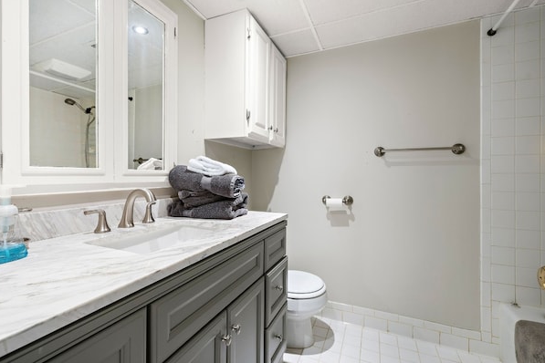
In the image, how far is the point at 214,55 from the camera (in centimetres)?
160

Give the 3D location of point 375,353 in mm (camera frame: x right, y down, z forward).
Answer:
(645, 1079, 1641)

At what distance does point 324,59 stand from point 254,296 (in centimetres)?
182

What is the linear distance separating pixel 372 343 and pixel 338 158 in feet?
4.25

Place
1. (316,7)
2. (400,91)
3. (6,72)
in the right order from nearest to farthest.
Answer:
1. (6,72)
2. (316,7)
3. (400,91)

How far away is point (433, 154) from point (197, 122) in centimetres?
158

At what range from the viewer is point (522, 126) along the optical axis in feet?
5.18

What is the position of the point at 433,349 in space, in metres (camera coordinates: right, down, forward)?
(1.03, 1.08, 1.69)

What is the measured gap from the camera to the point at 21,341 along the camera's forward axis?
1.17ft

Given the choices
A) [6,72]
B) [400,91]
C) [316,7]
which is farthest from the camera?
[400,91]

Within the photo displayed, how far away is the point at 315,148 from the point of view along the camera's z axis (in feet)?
6.80

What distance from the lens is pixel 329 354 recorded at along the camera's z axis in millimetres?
1625

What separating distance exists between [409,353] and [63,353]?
1.90 m

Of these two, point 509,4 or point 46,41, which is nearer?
point 46,41

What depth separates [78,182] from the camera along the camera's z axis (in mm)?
958

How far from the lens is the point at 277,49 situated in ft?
6.42

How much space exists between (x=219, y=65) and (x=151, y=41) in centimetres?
43

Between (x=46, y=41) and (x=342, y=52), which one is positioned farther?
(x=342, y=52)

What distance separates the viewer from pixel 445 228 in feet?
5.73

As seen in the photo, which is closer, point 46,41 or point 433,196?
point 46,41

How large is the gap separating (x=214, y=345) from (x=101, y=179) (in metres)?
0.77

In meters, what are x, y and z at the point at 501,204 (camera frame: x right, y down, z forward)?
(1.41, 0.14, 1.62)

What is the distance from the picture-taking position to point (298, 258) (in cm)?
212
